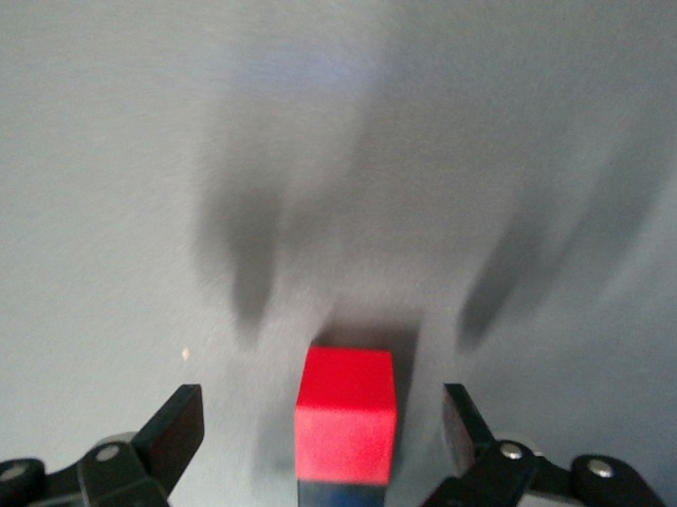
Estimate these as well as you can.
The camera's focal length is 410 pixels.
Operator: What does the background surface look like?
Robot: It is a plain, pale grey surface with blurry shadows on it.
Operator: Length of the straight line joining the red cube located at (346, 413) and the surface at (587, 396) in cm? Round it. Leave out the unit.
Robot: 12
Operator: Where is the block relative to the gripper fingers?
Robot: Between the two fingers
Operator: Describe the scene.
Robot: A bright red block with a dark bluish part at its lower edge sits between two black gripper fingers. The rest of the view is a plain grey surface with soft shadows across it and a tiny pale speck on the left.
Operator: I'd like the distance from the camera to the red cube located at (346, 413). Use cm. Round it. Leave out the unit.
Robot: 14
